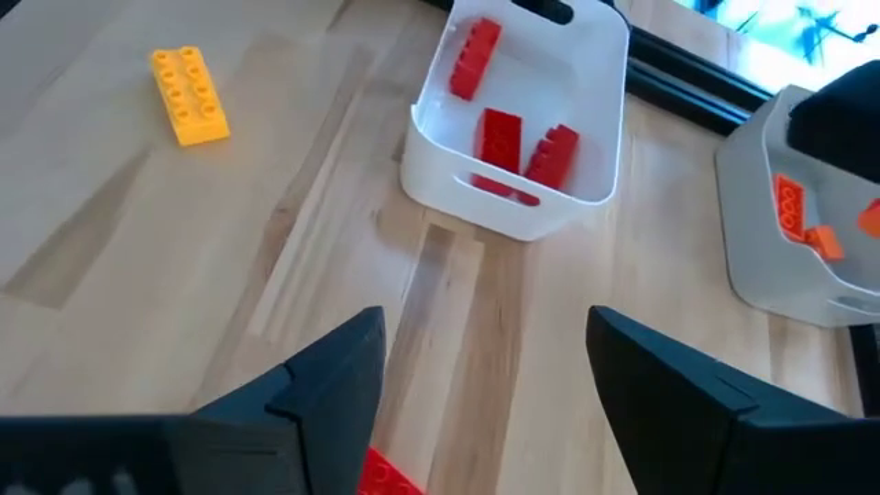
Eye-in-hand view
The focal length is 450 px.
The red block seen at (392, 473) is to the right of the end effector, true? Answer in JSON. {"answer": false}
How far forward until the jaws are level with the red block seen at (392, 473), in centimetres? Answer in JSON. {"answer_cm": 8.8}
